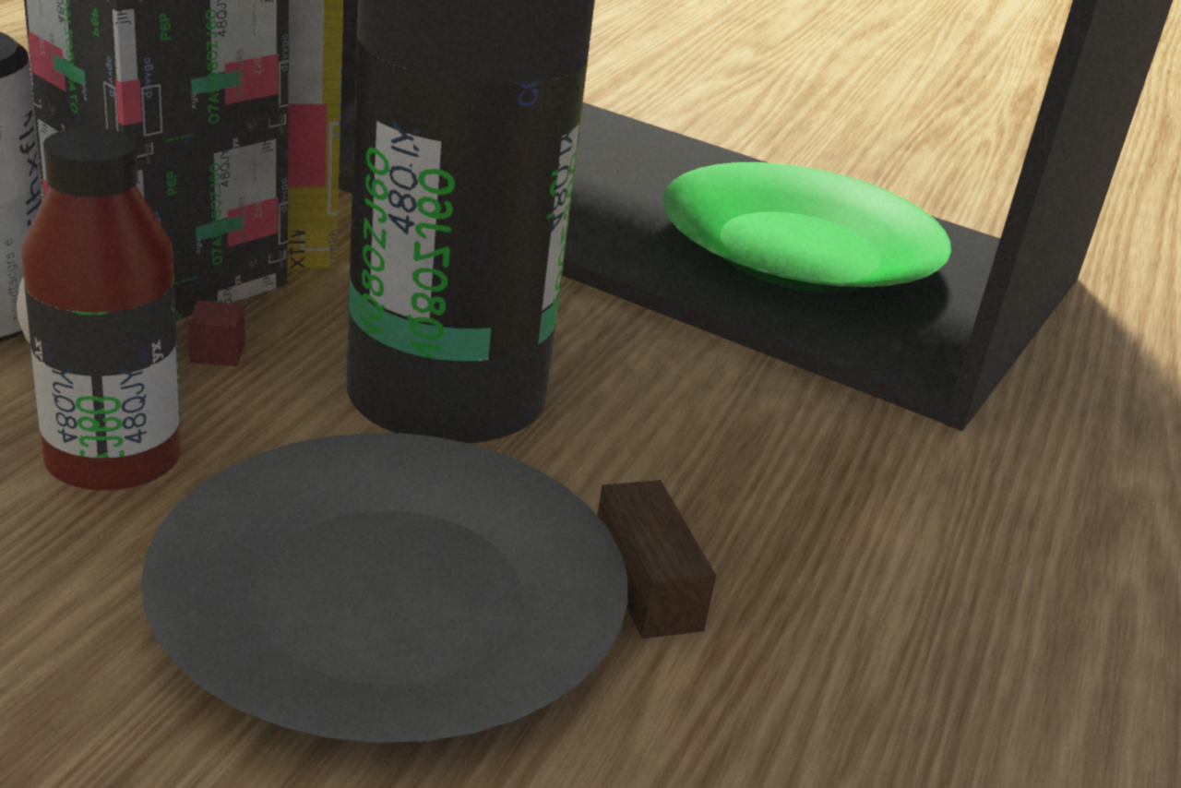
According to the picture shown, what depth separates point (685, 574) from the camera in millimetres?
469

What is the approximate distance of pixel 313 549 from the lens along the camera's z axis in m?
0.490

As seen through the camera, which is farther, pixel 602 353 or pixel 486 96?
pixel 602 353

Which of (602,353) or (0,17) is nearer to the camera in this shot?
(602,353)

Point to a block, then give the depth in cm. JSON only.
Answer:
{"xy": [216, 333], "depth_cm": 58.6}

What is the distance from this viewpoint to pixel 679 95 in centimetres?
97.6

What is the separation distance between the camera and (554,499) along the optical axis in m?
0.516

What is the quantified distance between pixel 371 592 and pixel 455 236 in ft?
0.451

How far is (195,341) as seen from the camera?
1.929ft

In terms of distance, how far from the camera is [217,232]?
61.8cm

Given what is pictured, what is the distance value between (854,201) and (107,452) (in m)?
0.455

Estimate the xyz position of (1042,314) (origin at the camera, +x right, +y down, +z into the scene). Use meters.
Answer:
(0.235, -0.041, 0.709)

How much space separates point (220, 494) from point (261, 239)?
18.2 cm

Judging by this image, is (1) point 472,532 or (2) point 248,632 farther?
(1) point 472,532

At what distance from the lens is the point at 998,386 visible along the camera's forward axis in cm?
66.4

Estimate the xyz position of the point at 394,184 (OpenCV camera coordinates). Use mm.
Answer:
(-74, -79, 512)

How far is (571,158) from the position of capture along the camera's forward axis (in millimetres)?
531

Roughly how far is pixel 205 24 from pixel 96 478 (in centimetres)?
19.5
